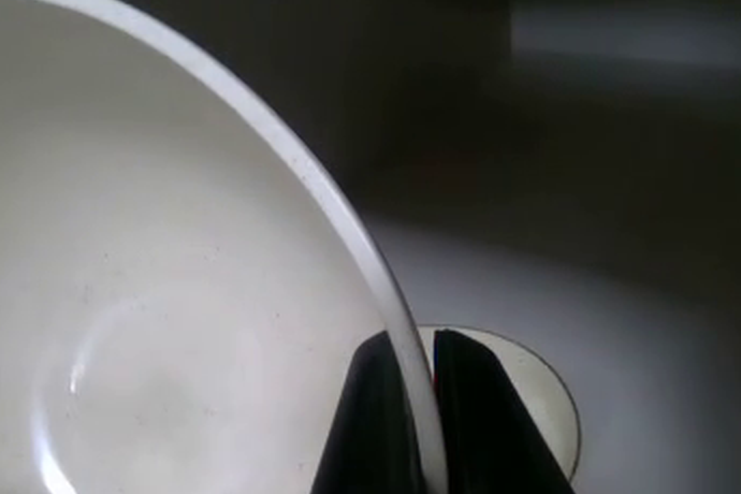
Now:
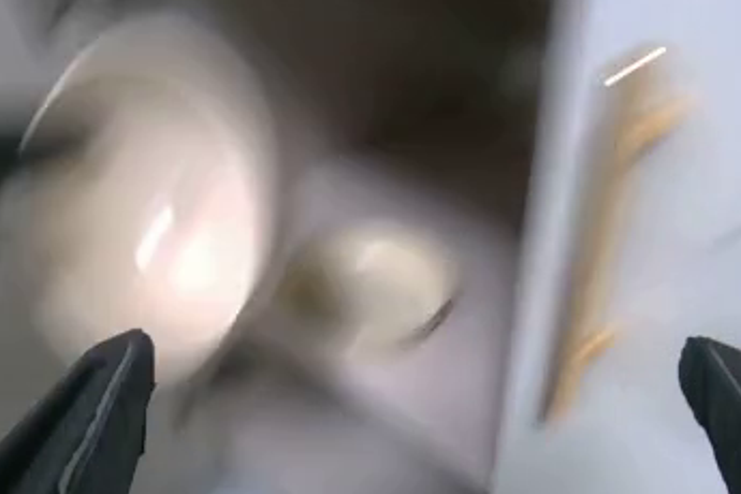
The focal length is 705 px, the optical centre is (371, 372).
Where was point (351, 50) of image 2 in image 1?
[292, 57]
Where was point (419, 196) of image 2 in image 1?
[438, 249]
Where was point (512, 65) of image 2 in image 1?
[506, 38]
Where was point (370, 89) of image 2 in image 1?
[330, 108]
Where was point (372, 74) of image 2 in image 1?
[329, 86]
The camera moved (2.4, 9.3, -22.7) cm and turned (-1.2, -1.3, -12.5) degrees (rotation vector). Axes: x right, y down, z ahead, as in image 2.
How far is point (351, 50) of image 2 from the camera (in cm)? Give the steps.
In image 1: (292, 57)
Lens distortion: small
Corrected for the turn = (292, 57) rotated by (1.2, 1.3, 12.5) degrees = (380, 32)
Parallax in x = 380 - 351 = 29 px
Pixels from centre = 380 - 371 = 9 px
Depth = (focal length × move right - pixels from centre × move ahead) / parallax = (705 × 2.4 - 9 × (-22.7)) / 29 = (1692 - (-204.3)) / 29 = 1896.3 / 29 = 65.4 cm
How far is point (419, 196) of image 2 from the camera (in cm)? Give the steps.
In image 1: (438, 249)
Lens distortion: small
Corrected for the turn = (438, 249) rotated by (1.2, 1.3, 12.5) degrees = (481, 253)
Parallax in x = 481 - 419 = 62 px
Pixels from centre = 481 - 371 = 110 px
Depth = (focal length × move right - pixels from centre × move ahead) / parallax = (705 × 2.4 - 110 × (-22.7)) / 62 = (1692 - (-2497)) / 62 = 4189 / 62 = 67.6 cm
